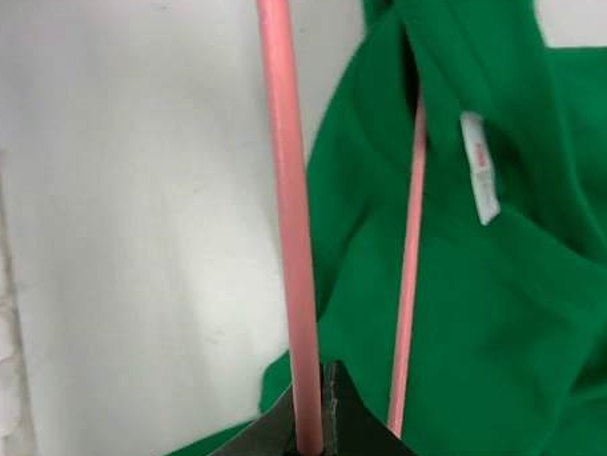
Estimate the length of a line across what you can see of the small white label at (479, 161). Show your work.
Real size ≈ 4.8 cm
Opposite edges: (470, 112), (490, 221)
Size in the image = √((490 - 470)² + (221 - 112)²) = 111 px
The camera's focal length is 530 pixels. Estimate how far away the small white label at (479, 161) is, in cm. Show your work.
Distance from the camera = focal length × real size / size in the image = 530 × 4.8 / 111 = 22.9 cm
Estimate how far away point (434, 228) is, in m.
0.25
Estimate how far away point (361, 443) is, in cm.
8.8
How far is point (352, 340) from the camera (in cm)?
24.4
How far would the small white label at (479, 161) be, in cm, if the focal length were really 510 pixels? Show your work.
Distance from the camera = focal length × real size / size in the image = 510 × 4.8 / 111 = 22.1 cm
